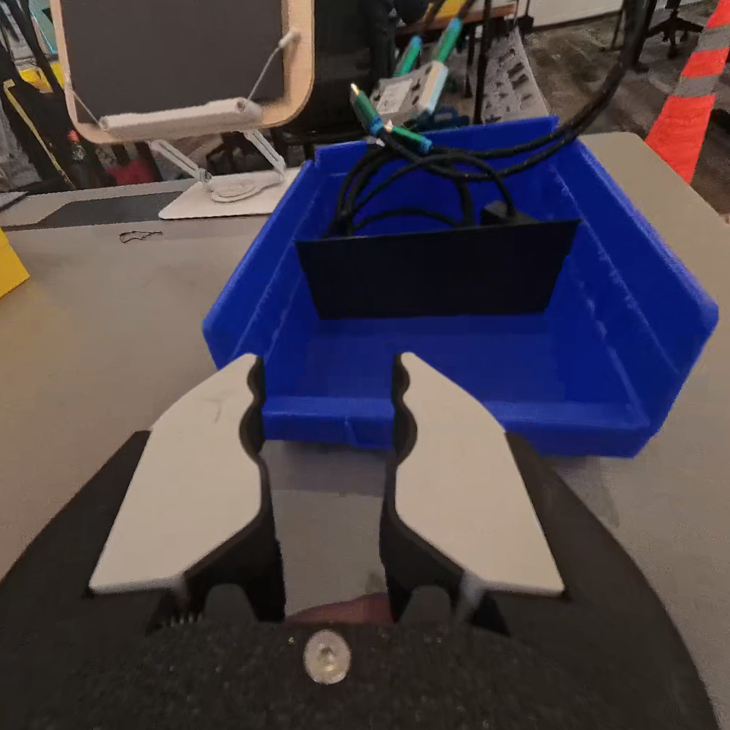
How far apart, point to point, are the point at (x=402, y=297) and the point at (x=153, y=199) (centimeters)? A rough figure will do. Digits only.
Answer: 58
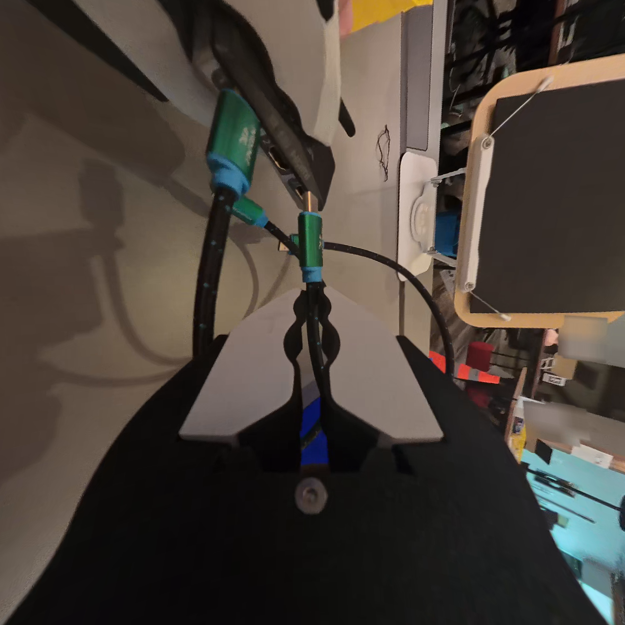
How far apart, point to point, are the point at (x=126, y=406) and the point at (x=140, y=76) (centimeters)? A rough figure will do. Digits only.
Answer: 21
